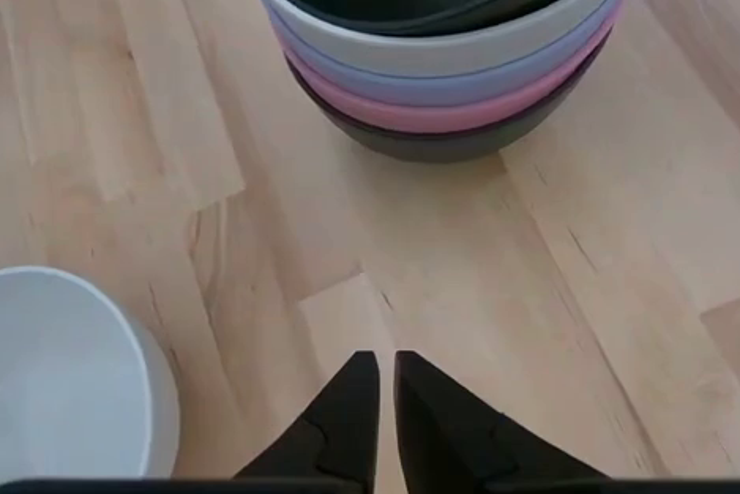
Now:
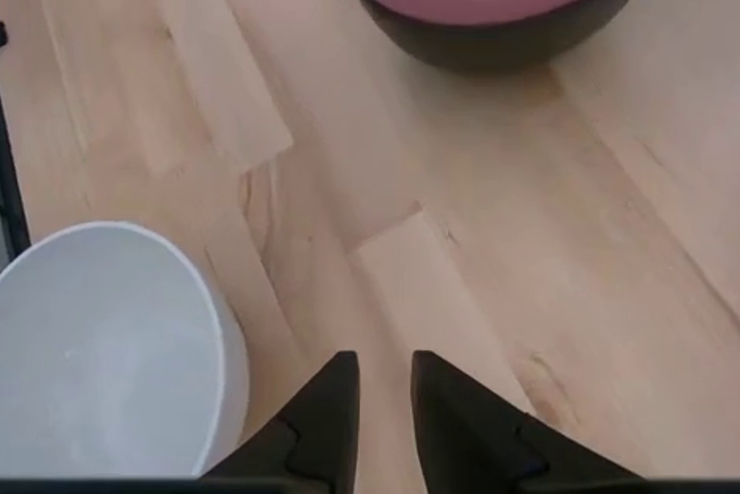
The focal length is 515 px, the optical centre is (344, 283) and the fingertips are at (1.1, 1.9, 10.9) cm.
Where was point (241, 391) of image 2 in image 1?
[171, 433]
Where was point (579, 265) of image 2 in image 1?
[503, 343]
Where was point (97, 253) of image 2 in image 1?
[34, 293]
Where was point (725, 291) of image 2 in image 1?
[627, 383]
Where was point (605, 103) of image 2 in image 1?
[542, 190]
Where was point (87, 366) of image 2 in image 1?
[15, 399]
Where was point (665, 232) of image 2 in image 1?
[583, 323]
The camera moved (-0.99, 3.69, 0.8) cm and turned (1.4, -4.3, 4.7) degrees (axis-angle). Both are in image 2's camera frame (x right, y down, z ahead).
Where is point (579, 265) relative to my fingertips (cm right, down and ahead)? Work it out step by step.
Same point in image 1: (503, 343)
Lens distortion: small
Corrected for the turn = (503, 343) rotated by (-1.4, 4.3, -4.7) degrees = (552, 342)
Parallax in y = 342 − 265 = 77 px
Pixels from centre = 342 − 283 = 59 px
Depth = (focal length × move down − pixels from centre × move ahead) / parallax = (515 × 3.69 − 59 × 0.8) / 77 = (1900.35 − 47.2) / 77 = 1853.15 / 77 = 24.1 cm
Right of the camera = (x − centre x) × depth / focal length = (579 − 344) × 24.1 / 515 = 11.0 cm
Down from the camera = (y − centre y) × depth / focal length = (265 − 283) × 24.1 / 515 = -0.8 cm
Offset = (right, down, depth) − fingertips = (11.0, -0.8, 24.1) − (1.1, 1.9, 10.9) = (9.9, -2.7, 13.2) cm
Would the fingertips close on that exact spot? no
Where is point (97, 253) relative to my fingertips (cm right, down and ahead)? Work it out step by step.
Same point in image 1: (34, 293)
Lens distortion: small
Corrected for the turn = (34, 293) rotated by (-1.4, 4.3, -4.7) degrees = (86, 328)
Parallax in y = 328 − 253 = 75 px
Pixels from centre = 328 − 283 = 45 px
Depth = (focal length × move down − pixels from centre × move ahead) / parallax = (515 × 3.69 − 45 × 0.8) / 75 = (1900.35 − 36) / 75 = 1864.35 / 75 = 24.9 cm
Right of the camera = (x − centre x) × depth / focal length = (97 − 344) × 24.9 / 515 = -11.9 cm
Down from the camera = (y − centre y) × depth / focal length = (253 − 283) × 24.9 / 515 = -1.5 cm
Offset = (right, down, depth) − fingertips = (-11.9, -1.5, 24.9) − (1.1, 1.9, 10.9) = (-13.0, -3.4, 14.0) cm
Would the fingertips close on that exact spot? no
